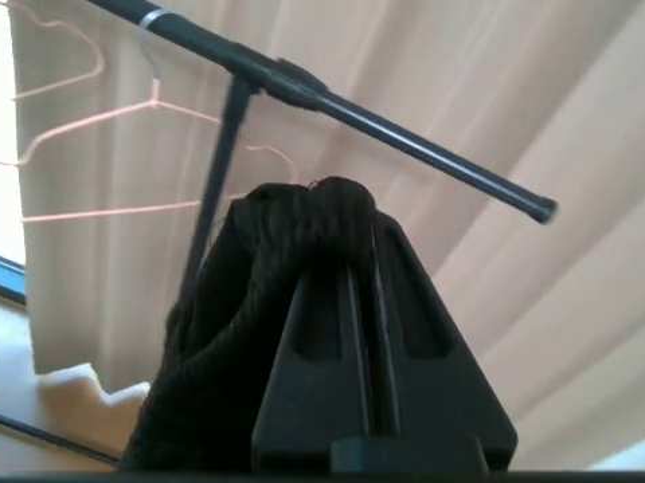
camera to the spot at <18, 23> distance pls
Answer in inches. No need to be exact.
Somewhere near 25 inches.
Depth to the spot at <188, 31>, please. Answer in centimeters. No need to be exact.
That's 37 centimeters.
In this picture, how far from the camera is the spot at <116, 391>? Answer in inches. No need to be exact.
The camera is 50 inches from the spot at <116, 391>.
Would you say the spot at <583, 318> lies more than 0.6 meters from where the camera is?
yes
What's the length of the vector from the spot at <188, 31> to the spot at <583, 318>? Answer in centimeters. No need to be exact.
Around 76 centimeters.
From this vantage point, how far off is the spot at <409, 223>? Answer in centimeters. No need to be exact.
72 centimeters or so.
